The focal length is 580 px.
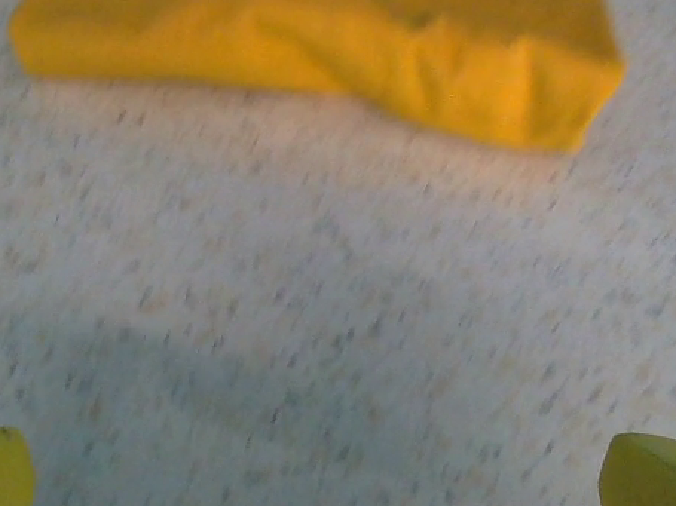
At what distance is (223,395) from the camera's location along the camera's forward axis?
6.12 inches

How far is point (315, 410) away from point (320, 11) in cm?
12.2

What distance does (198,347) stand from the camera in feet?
0.529

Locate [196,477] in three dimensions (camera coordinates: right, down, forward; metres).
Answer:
(-0.036, 0.057, 0.144)

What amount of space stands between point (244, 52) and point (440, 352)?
0.375 ft

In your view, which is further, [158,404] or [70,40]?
[70,40]

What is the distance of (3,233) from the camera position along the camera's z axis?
0.170 metres

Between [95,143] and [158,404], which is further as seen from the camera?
[95,143]

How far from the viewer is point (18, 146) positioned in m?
0.187

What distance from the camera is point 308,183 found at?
198mm

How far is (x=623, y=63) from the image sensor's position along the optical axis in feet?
0.628

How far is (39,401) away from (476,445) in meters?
0.117

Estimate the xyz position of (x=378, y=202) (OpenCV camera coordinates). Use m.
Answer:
(0.013, -0.017, 0.198)

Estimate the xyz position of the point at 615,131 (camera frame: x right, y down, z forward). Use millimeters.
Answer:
(110, -49, 235)

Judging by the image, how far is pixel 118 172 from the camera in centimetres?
18.8

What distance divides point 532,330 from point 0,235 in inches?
6.52

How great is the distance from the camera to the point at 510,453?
160 mm

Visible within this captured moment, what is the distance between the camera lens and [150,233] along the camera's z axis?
0.584ft

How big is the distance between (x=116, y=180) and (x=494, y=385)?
0.134 m

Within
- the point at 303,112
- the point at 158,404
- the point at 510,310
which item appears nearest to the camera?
the point at 158,404

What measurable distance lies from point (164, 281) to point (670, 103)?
0.220 meters

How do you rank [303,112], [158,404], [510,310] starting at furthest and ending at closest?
[303,112] > [510,310] > [158,404]

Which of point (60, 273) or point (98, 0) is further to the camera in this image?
point (98, 0)
